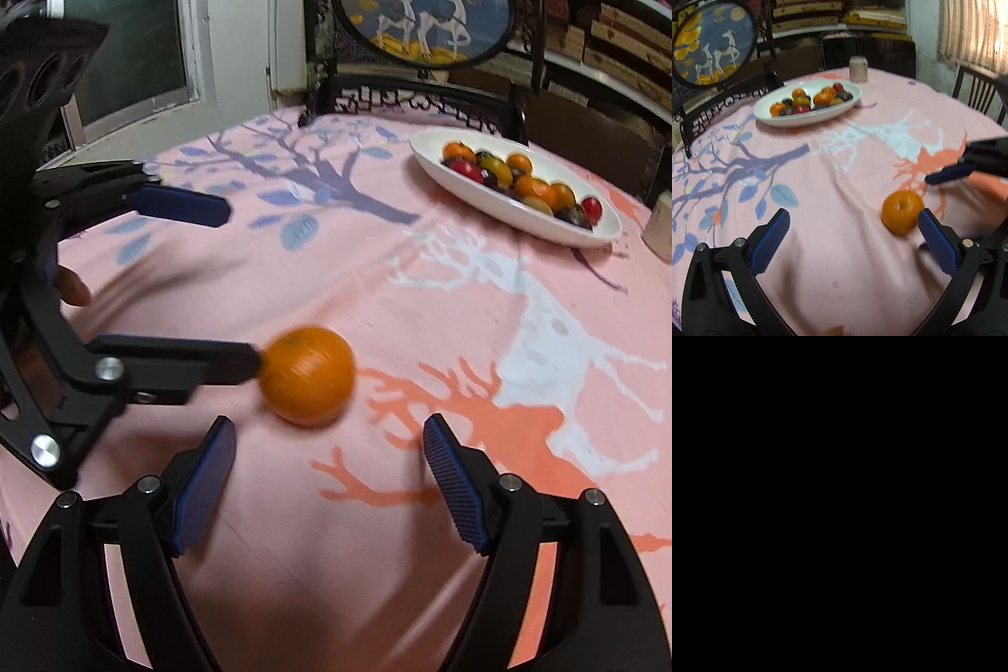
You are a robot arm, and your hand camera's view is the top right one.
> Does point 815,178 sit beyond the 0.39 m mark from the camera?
No.
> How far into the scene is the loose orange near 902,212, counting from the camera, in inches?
Roughly 4.8 in.
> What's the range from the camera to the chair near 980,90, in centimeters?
Depth: 54.9 cm.
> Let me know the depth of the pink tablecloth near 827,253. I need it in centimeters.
Roughly 13.1 cm.
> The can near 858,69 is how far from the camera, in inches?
It's about 18.1 in away.
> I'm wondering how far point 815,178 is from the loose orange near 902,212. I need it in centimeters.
Roughly 11.5 cm.
